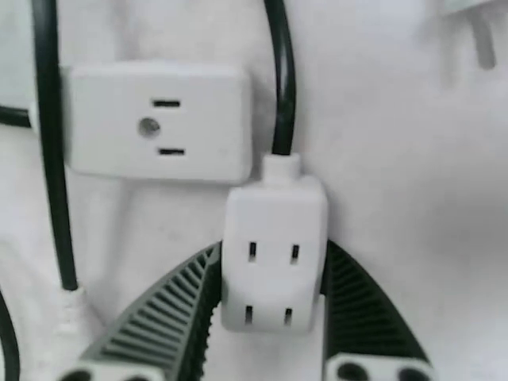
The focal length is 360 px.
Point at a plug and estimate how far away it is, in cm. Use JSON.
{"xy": [274, 245], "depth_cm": 10.2}
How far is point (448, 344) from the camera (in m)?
0.139
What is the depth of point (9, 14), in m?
0.101
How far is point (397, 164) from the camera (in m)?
0.114
